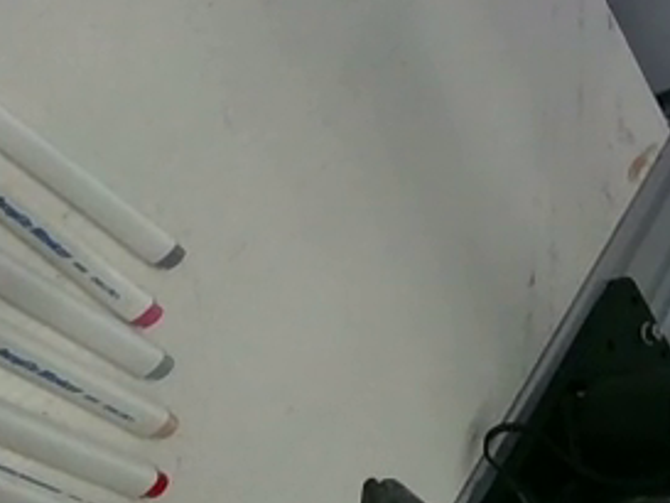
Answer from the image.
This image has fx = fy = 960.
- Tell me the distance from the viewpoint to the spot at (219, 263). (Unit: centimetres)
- about 37.2 cm
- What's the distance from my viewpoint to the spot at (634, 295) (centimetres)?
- about 56.4 cm
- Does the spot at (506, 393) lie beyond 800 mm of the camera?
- no
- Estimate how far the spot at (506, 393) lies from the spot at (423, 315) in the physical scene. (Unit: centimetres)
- about 7.0 cm
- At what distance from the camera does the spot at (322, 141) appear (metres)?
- about 0.425 m
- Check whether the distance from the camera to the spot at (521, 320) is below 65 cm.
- yes
